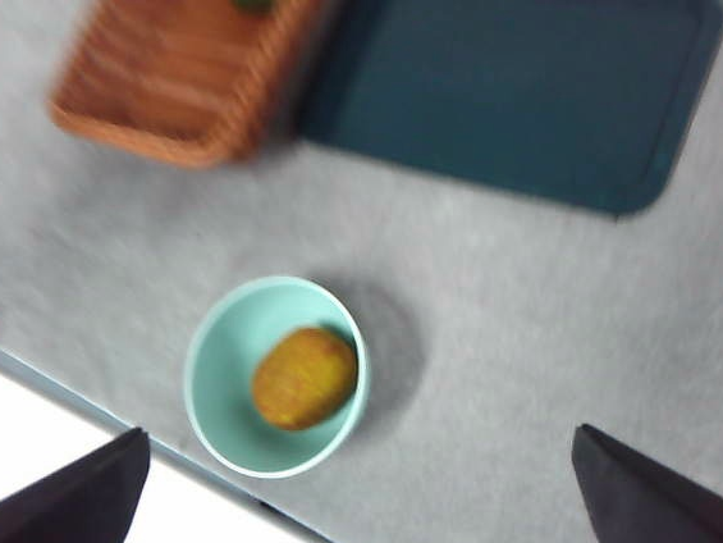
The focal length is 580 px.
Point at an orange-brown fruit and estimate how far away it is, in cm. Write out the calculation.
Pixel: (306, 377)
Edges: (265, 418), (343, 339)
Apparent size = sqrt((343 - 265)^2 + (418 - 339)^2) = 111 px
True size: about 6.8 cm
Depth = focal length * true size / apparent size = 580 * 6.8 / 111 = 35.5 cm
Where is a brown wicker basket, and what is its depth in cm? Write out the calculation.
Pixel: (186, 77)
Edges: (53, 84), (286, 84)
Apparent size = 286 - 53 = 233 px
True size: about 18.8 cm
Depth = focal length * true size / apparent size = 580 * 18.8 / 233 = 46.8 cm
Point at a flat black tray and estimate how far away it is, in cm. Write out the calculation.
Pixel: (517, 90)
Edges: (300, 108), (695, 108)
Apparent size = 695 - 300 = 395 px
True size: about 26.9 cm
Depth = focal length * true size / apparent size = 580 * 26.9 / 395 = 39.5 cm
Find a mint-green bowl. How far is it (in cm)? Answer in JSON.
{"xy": [216, 386], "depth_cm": 37.7}
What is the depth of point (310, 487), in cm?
37.9
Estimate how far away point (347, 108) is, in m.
0.433
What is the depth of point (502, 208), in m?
0.378
